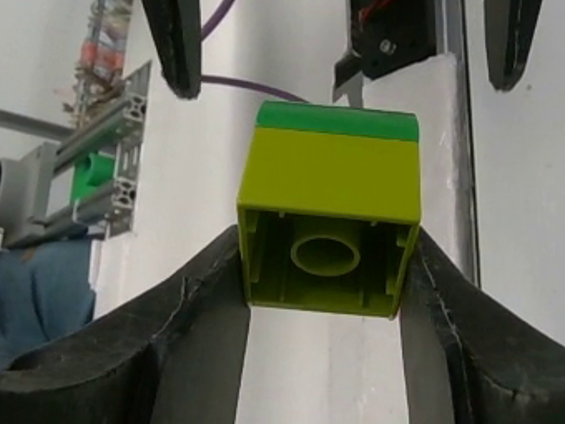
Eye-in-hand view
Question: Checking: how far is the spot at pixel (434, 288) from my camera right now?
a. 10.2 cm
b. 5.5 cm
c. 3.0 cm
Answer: a. 10.2 cm

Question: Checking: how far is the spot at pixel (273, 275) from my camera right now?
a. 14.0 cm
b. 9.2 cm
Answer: a. 14.0 cm

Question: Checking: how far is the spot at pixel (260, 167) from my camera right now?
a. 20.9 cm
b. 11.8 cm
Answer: b. 11.8 cm

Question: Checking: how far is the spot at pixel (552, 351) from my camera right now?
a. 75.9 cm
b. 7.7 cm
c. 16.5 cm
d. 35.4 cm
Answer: b. 7.7 cm

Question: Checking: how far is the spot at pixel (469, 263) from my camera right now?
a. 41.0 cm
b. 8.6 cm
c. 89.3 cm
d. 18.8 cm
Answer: a. 41.0 cm

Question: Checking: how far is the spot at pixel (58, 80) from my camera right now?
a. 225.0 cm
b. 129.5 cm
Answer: a. 225.0 cm

